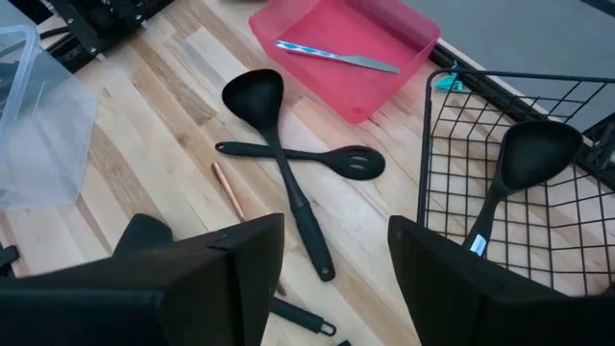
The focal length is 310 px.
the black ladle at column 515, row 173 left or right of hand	Right.
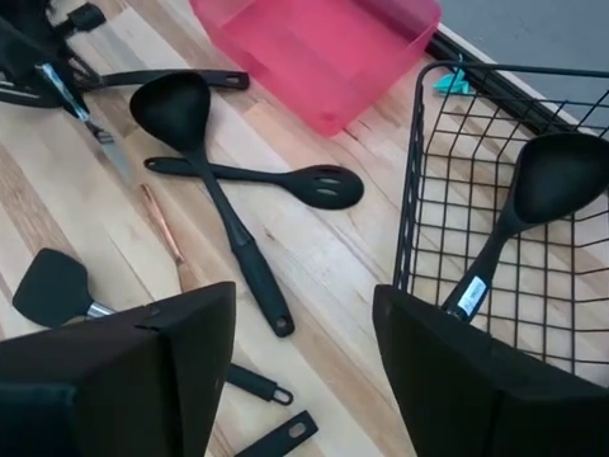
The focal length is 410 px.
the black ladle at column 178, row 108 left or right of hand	Left.
